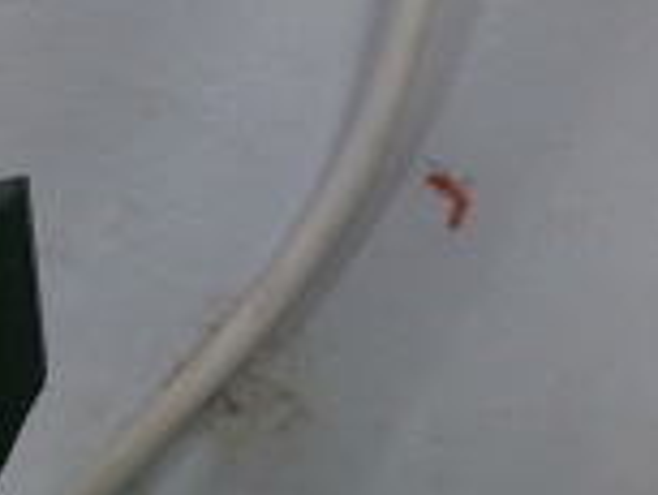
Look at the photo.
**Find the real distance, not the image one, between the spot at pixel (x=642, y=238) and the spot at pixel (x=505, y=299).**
approx. 0.03 m

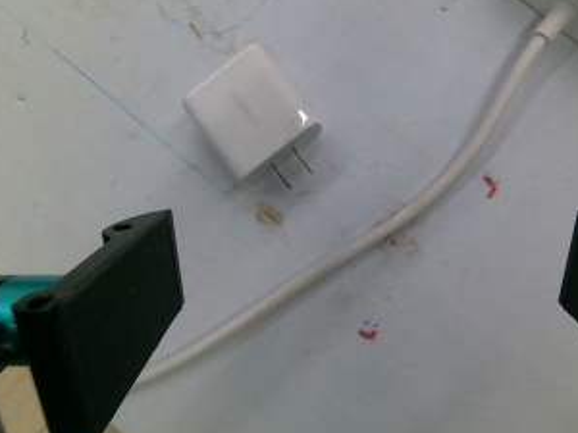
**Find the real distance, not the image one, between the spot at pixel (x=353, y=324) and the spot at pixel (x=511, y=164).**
approx. 0.11 m

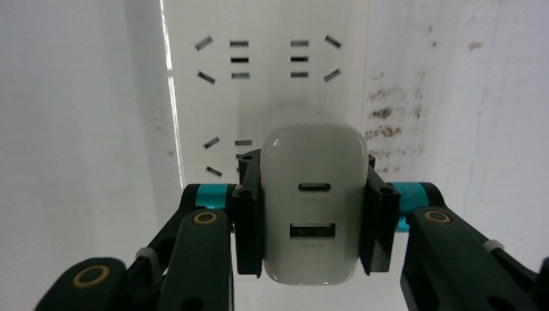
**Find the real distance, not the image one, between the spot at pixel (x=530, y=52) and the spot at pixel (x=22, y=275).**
approx. 0.32 m

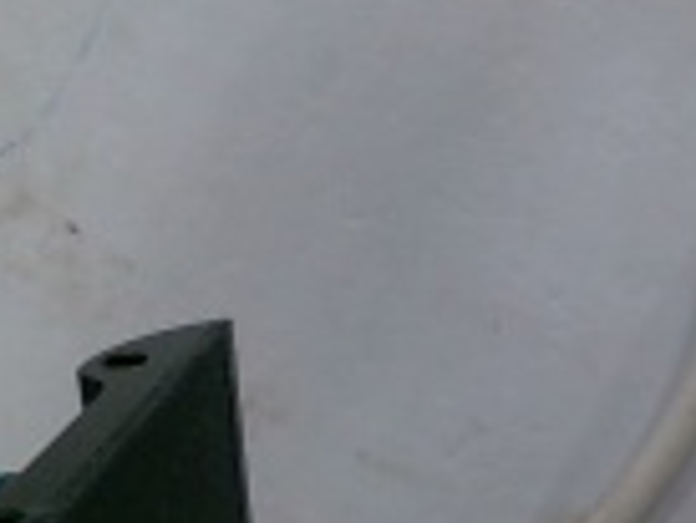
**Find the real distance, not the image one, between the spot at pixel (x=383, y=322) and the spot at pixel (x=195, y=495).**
approx. 0.11 m

